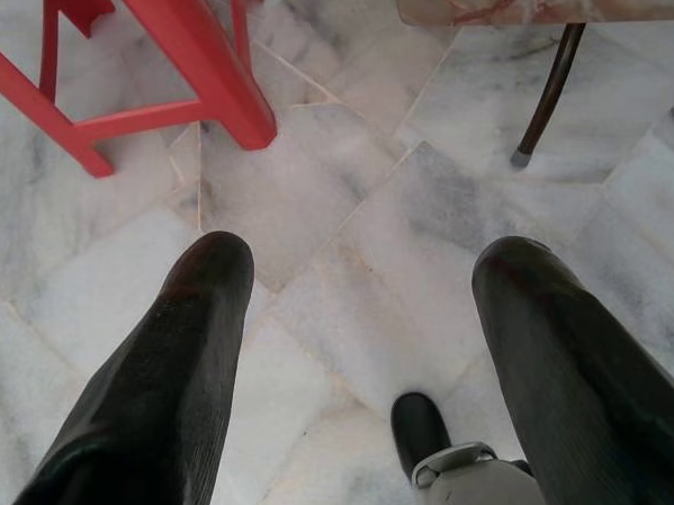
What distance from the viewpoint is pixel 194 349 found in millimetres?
64

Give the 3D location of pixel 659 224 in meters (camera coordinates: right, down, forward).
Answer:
(0.459, -0.040, 0.651)

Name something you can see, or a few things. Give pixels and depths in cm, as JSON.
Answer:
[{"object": "pale marble floor", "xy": [340, 191], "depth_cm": 71.4}]

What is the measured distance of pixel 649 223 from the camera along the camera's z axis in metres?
0.65

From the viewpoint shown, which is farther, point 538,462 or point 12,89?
point 12,89

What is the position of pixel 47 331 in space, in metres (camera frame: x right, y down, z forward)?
(-0.463, 0.126, 0.721)

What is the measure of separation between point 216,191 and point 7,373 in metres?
0.44

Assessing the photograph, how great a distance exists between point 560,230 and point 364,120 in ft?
1.12

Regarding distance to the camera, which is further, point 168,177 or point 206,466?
point 168,177

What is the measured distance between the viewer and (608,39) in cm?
72.3

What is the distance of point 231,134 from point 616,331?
69.6cm

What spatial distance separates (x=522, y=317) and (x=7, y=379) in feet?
2.81

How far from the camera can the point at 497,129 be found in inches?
27.88

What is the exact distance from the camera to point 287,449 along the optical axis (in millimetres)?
632

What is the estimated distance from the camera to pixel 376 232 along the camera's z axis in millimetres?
692

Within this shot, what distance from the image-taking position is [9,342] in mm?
725

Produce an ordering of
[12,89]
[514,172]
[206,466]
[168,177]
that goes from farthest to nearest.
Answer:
[168,177], [514,172], [12,89], [206,466]

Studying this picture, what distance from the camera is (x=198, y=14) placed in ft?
1.67
